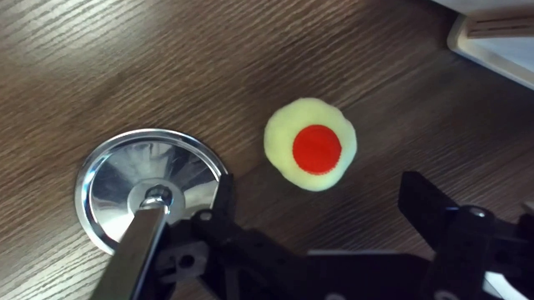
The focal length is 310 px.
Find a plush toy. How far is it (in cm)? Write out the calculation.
Location: (311, 145)
Endpoints: (270, 117), (347, 167)
Apparent size = sqrt((347 - 270)**2 + (167 - 117)**2) = 92 px
Real size ~ 5.8 cm
Depth = focal length * real size / apparent size = 310 * 5.8 / 92 = 19.5 cm
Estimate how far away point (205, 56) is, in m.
0.180
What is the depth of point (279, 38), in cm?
18.2
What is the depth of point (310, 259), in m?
0.082
